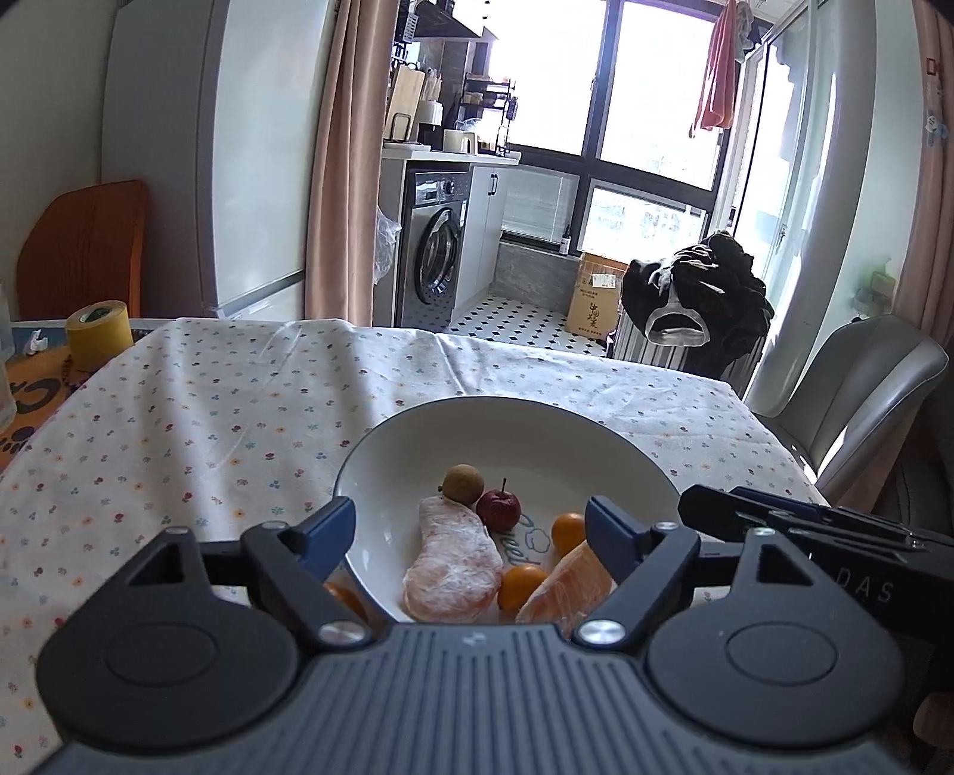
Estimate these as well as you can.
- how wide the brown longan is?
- About 25mm.
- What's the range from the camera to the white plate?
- About 284mm.
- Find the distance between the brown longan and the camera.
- About 260mm.
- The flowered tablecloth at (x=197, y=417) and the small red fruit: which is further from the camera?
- The flowered tablecloth.
